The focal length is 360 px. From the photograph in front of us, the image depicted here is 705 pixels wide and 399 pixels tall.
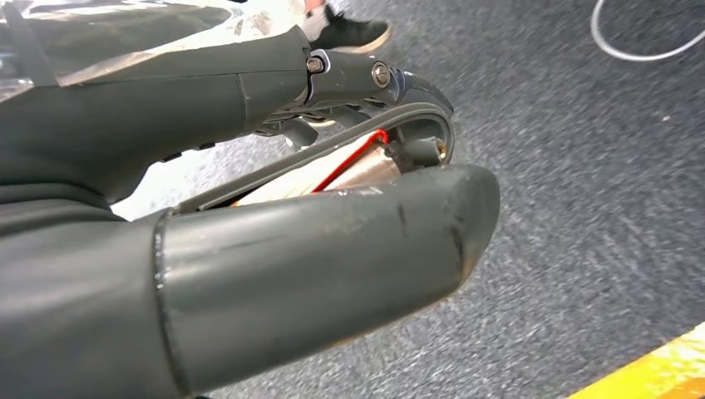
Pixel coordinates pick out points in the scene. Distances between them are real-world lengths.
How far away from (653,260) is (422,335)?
39.4 cm

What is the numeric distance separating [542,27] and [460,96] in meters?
0.239

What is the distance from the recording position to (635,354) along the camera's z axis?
497mm

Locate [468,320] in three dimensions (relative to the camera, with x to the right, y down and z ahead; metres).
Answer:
(0.208, 0.215, 0.653)

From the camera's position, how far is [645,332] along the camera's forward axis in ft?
1.640

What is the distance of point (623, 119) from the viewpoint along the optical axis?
2.108 ft

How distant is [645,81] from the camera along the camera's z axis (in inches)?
25.43

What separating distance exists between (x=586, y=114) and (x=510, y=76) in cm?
21.2

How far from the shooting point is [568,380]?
52.7 cm

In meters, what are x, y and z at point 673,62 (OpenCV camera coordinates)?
(0.565, -0.248, 0.628)

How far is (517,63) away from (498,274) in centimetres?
51.3

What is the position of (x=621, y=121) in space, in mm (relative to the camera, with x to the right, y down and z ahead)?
(484, -147, 642)

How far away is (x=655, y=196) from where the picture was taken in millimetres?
563

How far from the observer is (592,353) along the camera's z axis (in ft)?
1.721

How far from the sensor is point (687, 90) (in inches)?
23.63

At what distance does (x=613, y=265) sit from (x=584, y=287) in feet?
0.179

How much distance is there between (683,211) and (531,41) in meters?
0.509

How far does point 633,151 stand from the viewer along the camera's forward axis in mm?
610
